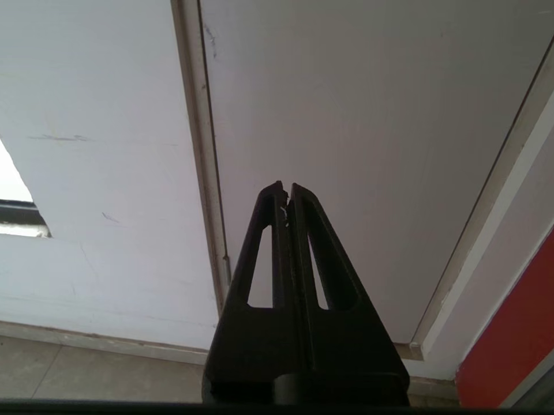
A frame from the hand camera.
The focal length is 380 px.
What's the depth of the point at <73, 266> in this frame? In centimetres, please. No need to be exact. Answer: 98 cm
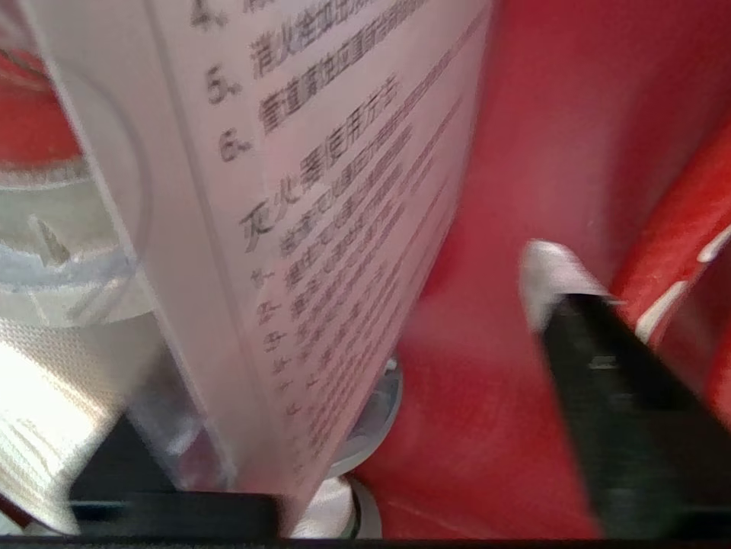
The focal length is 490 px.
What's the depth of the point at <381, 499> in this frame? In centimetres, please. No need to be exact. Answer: 44 cm
